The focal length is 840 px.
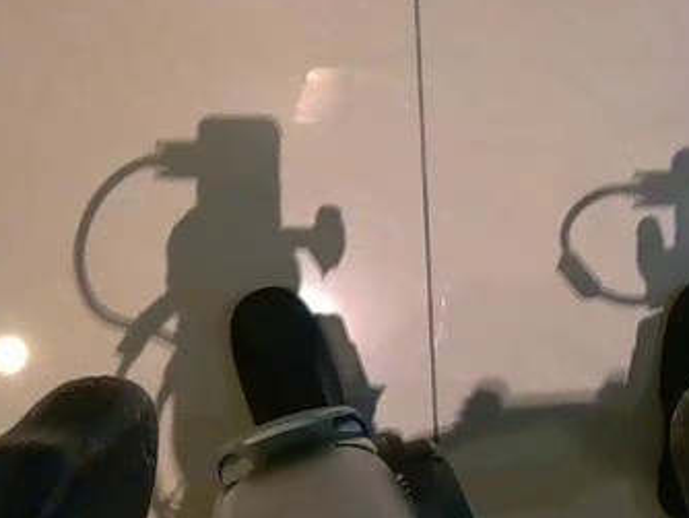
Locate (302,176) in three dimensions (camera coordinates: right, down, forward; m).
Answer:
(-0.031, -0.060, 0.632)

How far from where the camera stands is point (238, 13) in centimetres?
62.7

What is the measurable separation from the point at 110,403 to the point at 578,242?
59.1 cm

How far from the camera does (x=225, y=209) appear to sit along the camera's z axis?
2.060ft

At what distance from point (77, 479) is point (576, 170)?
612 mm

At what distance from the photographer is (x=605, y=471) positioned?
64.8 cm

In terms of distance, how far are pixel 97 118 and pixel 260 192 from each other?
5.05 inches

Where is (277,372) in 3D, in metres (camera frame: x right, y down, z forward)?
(-0.049, 0.083, 0.605)

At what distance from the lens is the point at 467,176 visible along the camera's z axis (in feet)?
2.10

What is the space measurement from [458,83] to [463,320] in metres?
0.18

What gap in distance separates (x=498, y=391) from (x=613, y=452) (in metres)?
0.11

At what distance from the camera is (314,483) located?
252 mm

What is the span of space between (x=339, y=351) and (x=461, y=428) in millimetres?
113

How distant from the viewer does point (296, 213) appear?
0.63m

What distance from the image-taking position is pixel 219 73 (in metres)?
0.63

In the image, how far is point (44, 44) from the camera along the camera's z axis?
0.62 m

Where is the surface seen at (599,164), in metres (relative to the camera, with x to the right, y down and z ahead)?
(0.196, -0.072, 0.647)

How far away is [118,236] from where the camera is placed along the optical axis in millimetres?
623
